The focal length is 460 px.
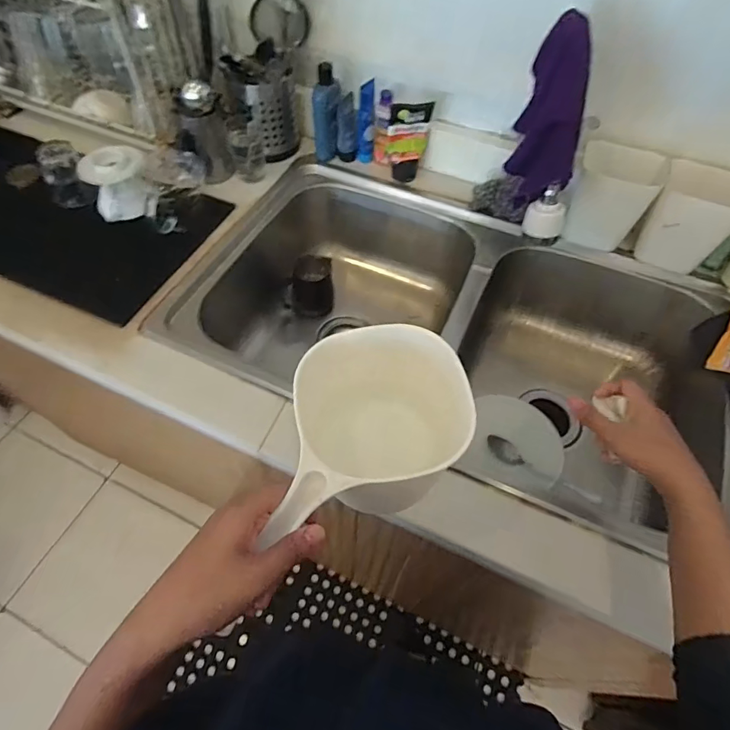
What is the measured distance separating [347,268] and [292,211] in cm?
16.4

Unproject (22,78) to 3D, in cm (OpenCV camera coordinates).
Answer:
(-61.2, -51.3, 81.4)

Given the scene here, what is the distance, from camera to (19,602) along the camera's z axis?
1.252 metres

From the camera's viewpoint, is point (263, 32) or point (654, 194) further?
point (263, 32)

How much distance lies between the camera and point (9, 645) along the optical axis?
1.232 metres

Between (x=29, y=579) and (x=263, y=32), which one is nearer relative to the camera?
(x=263, y=32)

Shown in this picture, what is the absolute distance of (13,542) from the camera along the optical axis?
1320mm

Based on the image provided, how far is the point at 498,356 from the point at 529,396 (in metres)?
0.149

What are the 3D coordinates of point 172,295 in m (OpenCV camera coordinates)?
(-0.287, -0.104, 0.682)

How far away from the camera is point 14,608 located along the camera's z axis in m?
1.246

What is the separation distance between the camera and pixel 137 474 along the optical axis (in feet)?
4.736

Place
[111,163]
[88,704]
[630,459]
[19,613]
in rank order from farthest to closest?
[19,613] > [111,163] > [630,459] > [88,704]

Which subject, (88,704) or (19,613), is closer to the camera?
(88,704)

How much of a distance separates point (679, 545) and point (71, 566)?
4.962ft

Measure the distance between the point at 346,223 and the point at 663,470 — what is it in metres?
0.673

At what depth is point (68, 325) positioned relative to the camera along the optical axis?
672 mm

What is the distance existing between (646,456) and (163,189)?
0.724m

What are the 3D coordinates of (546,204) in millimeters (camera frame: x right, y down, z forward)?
(230, -204, 585)

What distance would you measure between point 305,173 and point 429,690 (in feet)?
2.635

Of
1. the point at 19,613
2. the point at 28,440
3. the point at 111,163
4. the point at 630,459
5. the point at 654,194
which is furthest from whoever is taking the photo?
the point at 28,440

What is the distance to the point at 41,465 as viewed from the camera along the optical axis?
1442mm

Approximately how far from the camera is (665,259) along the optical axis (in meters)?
0.705

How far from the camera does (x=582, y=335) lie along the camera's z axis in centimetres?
86.1
